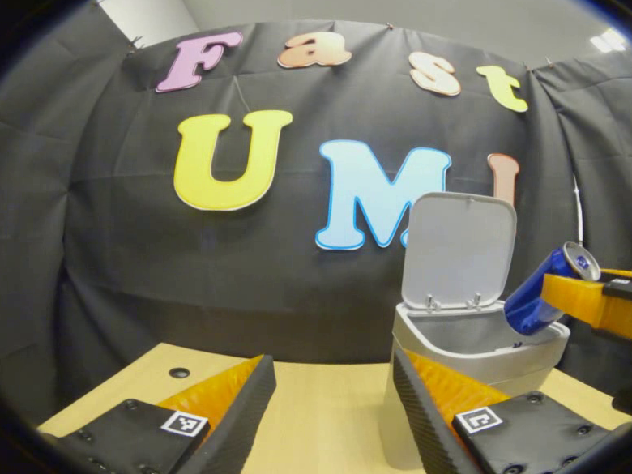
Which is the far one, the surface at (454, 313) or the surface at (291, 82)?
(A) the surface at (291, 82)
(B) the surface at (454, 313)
A
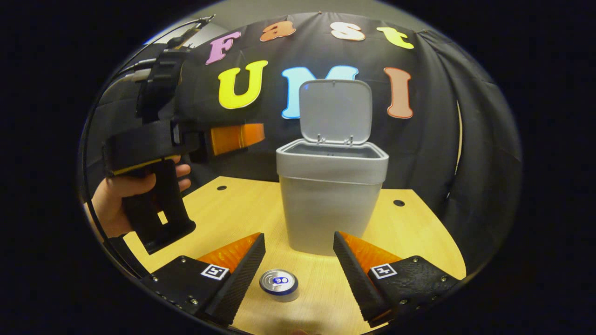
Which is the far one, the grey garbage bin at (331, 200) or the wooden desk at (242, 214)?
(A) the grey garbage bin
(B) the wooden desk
B
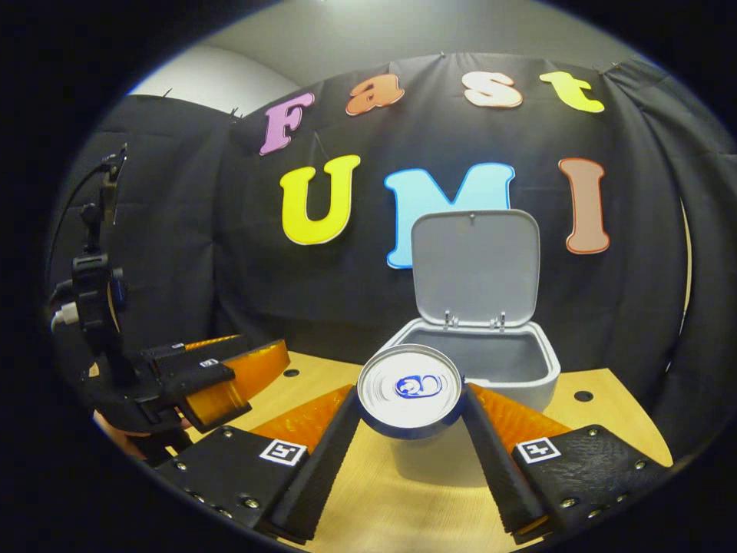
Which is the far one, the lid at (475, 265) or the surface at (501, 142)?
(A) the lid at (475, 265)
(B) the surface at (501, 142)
B
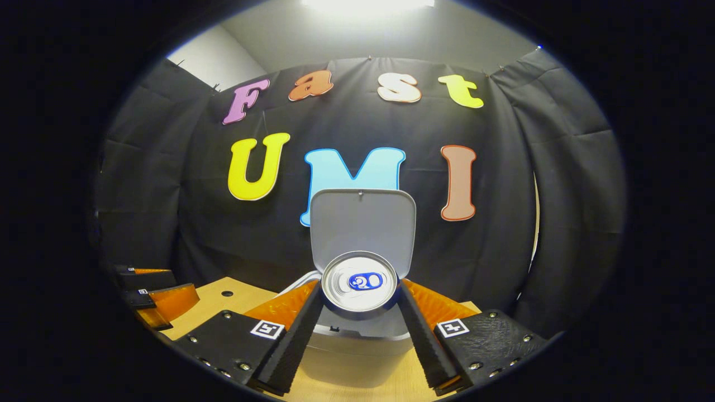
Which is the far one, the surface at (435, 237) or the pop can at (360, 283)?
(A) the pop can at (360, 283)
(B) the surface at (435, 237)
B
